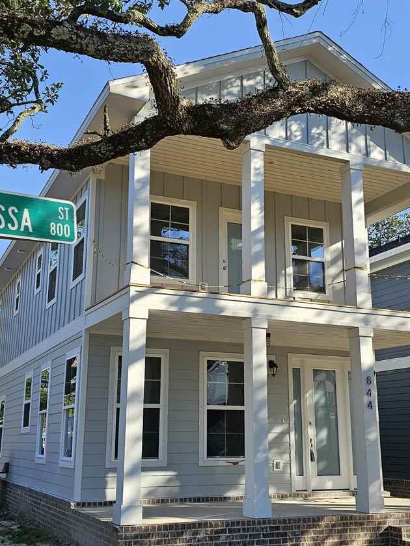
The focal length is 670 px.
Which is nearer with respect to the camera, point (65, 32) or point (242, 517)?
point (65, 32)

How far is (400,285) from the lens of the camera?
1801 centimetres

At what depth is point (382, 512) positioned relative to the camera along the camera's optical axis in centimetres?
1025

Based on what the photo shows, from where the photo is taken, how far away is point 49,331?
1403 cm

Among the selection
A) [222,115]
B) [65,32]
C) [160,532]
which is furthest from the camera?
[160,532]

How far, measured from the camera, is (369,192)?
13757 millimetres

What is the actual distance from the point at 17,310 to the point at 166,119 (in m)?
13.1

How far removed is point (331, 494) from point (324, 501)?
2.78 feet

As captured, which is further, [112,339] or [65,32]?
[112,339]

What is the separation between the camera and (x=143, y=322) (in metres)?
9.31

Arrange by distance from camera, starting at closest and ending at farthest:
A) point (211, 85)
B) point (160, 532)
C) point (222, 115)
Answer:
point (222, 115), point (160, 532), point (211, 85)

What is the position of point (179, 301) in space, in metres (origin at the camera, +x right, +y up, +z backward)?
(-0.36, -0.41, -9.59)

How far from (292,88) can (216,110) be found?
33.9 inches

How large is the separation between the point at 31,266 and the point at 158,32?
11223 millimetres

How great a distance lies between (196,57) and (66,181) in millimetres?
3623

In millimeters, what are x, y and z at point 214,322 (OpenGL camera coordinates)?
(149, -773, -10380)

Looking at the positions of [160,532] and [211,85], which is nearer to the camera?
[160,532]

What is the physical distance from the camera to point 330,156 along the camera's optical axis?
11469 millimetres

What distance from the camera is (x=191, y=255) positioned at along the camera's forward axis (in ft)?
40.1

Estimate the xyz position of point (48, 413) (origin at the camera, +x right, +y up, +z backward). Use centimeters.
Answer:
(-311, -280, -1334)

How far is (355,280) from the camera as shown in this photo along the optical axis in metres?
11.1

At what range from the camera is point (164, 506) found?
10994mm

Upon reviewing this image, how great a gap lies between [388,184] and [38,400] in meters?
8.64
